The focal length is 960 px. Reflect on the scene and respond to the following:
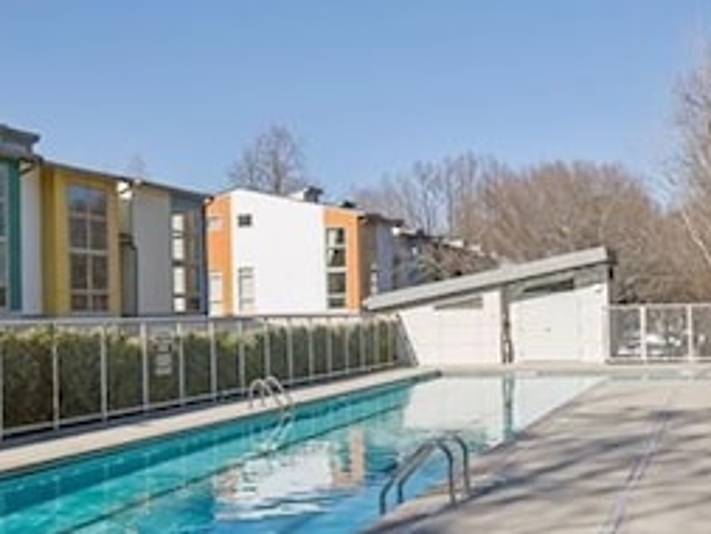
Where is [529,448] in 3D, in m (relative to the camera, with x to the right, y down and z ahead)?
(1.92, 2.00, 10.54)

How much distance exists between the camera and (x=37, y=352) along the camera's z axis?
13340mm

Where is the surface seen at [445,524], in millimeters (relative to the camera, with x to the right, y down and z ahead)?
(640, 1829, 6789)

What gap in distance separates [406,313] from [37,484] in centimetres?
1884

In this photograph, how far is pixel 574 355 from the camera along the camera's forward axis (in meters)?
27.8

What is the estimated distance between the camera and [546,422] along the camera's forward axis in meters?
13.0

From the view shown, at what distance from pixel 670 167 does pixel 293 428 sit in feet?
80.7

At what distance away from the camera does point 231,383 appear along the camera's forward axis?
18607mm

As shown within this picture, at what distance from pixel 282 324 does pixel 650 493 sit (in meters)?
15.0

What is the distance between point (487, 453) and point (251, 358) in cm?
975

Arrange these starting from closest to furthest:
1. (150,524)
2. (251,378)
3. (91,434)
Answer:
(150,524) → (91,434) → (251,378)

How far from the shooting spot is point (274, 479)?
442 inches

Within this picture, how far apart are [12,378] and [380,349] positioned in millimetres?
14750

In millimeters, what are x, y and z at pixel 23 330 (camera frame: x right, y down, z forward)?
(-4496, 869, 13138)

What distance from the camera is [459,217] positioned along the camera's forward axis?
5486 centimetres

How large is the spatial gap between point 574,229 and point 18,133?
26.2 meters

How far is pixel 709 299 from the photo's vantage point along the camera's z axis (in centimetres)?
3229

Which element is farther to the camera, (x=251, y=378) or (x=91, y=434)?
(x=251, y=378)

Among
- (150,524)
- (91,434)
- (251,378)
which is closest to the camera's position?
(150,524)

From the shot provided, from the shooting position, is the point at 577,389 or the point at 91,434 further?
the point at 577,389

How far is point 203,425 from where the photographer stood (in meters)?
14.4

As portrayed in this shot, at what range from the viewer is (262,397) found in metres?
18.3
